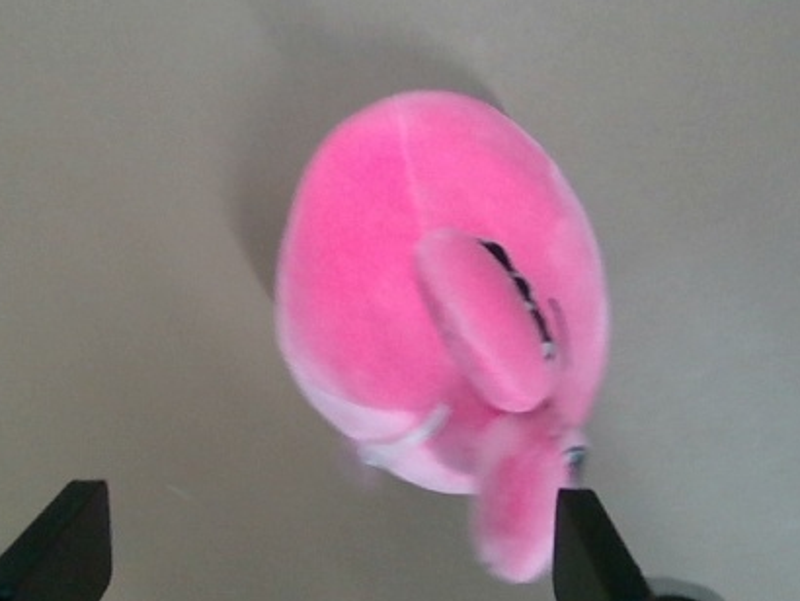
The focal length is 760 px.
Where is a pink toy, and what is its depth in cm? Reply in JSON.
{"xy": [441, 307], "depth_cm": 23.0}
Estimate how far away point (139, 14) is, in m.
0.382
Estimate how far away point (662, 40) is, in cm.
36.6
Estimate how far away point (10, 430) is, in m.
0.447
